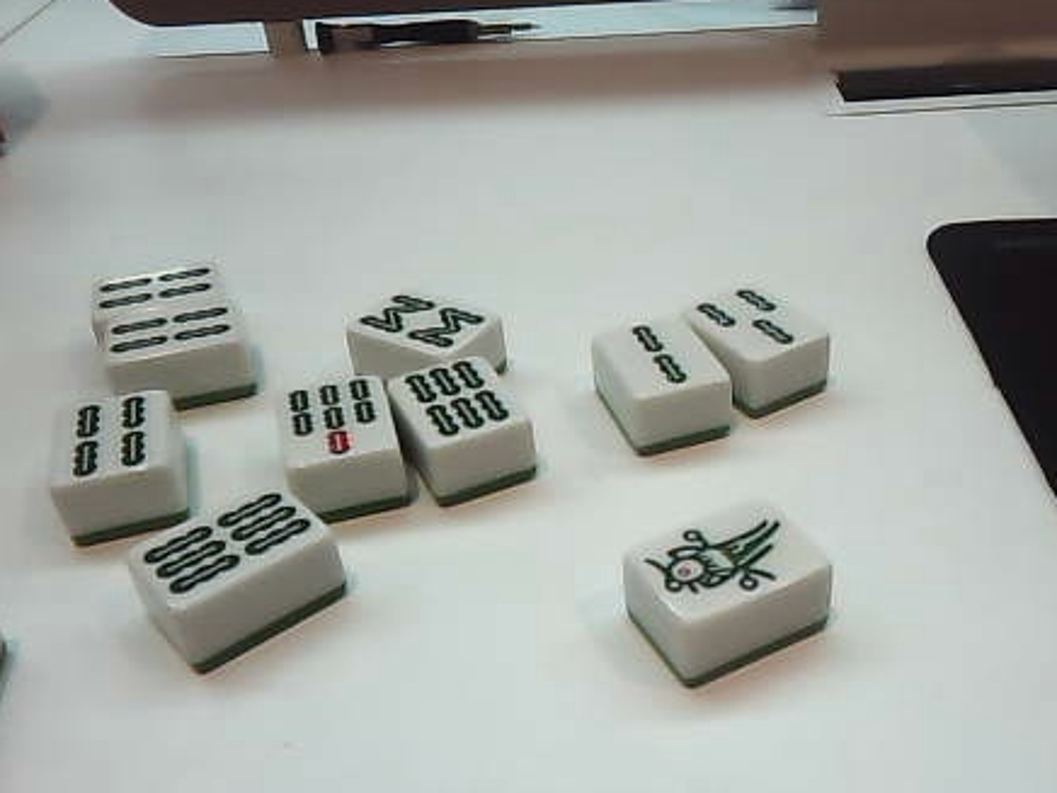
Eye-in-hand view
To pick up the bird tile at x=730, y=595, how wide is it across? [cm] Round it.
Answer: 5
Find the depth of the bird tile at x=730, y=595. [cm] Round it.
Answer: 26
